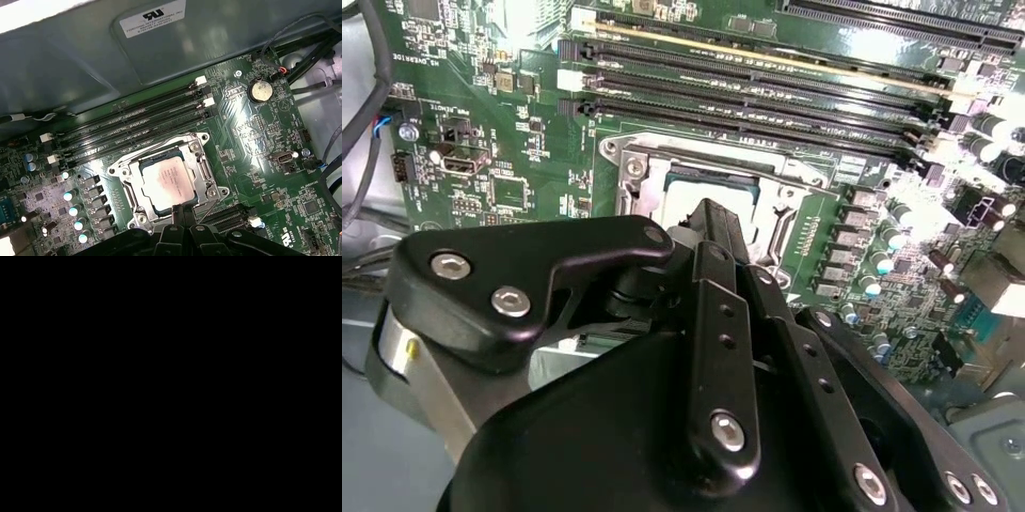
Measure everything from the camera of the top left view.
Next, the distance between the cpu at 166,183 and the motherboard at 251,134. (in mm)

roughly 95 mm

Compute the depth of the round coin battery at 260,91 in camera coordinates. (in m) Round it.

roughly 0.20 m

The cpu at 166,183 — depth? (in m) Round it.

roughly 0.20 m

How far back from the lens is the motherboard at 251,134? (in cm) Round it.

roughly 20 cm

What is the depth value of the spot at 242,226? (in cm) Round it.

roughly 20 cm

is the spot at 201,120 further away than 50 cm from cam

no

